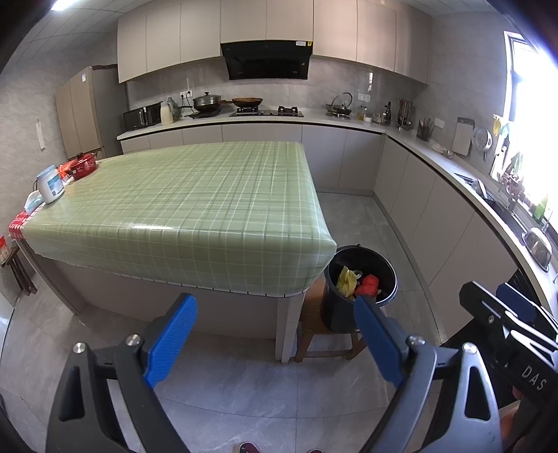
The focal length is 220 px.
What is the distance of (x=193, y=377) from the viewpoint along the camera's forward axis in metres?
0.887

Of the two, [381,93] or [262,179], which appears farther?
[381,93]

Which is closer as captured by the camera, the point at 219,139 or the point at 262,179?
the point at 262,179

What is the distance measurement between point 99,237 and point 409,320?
1604 mm

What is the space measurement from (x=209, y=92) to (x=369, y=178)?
2.126m

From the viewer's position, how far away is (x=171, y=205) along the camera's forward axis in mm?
505

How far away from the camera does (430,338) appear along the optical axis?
3.171 ft

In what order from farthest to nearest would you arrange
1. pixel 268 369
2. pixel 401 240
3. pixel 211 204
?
1. pixel 401 240
2. pixel 268 369
3. pixel 211 204

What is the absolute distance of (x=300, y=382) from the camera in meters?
0.890

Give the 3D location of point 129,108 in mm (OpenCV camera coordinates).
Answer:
(-1985, -1799, 2068)

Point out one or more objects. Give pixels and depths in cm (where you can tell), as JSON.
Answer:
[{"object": "white jar", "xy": [51, 183]}, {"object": "red pot", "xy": [82, 166]}, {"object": "black bucket", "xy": [390, 275], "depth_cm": 60.5}, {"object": "green checked cloth", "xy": [195, 209], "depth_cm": 48.5}]

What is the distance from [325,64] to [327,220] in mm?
1803

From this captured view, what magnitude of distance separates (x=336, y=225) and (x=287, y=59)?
70.76 inches

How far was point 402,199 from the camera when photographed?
1.580m

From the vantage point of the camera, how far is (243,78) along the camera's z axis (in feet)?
6.242

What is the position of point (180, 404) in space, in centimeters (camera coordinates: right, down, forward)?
(-46.5, 85.0, 75.7)

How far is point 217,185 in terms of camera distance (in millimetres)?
581

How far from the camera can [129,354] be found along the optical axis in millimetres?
62
